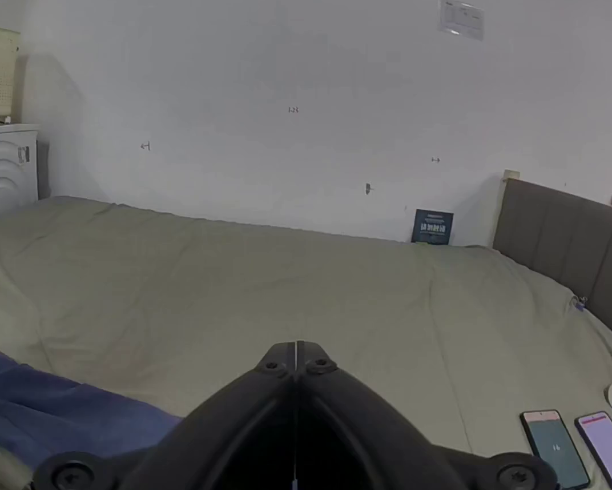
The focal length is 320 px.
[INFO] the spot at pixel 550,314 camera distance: 0.667 m.
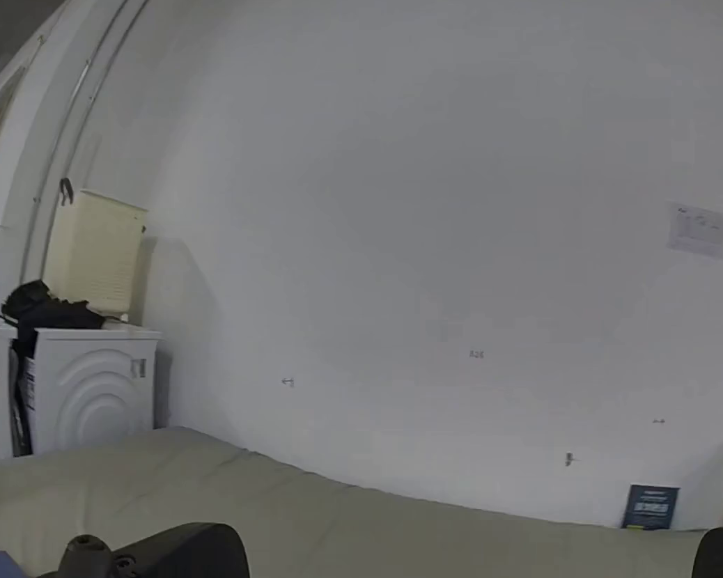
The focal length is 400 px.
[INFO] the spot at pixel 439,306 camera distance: 1.223 m.
